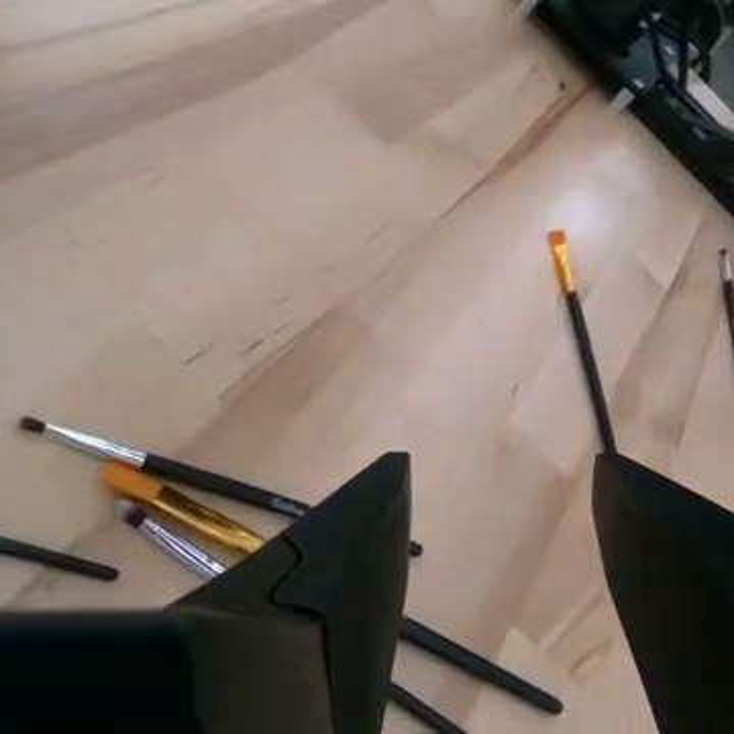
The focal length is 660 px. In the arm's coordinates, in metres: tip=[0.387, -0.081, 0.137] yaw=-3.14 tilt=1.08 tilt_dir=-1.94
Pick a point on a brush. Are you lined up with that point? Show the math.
Brush: pixel (162, 467)
Spot straight below the gripper: (227, 649)
Error right in the picture ~ -0.033 m
Error up in the picture ~ 0.051 m
Picture right, in the arm's axes = (cos(yaw), sin(yaw)) = (cos(-3.14), sin(-3.14)) = (-1.000, -0.002)
Picture up, in the arm's axes = (-sin(yaw), cos(yaw)) = (0.002, -1.000)
Move = error right * picture right + error up * picture up = -0.033 * (-1.000, -0.002) + 0.051 * (0.002, -1.000) = (0.033, -0.051) m
New position = tip + move = (0.387, -0.081) + (0.033, -0.051) = (0.420, -0.132) m
Distance to move = sqrt(0.033**2 + (-0.051)**2) = 0.061 m
Lined up (within 0.02 m)? 0.061 >= 0.02, so no
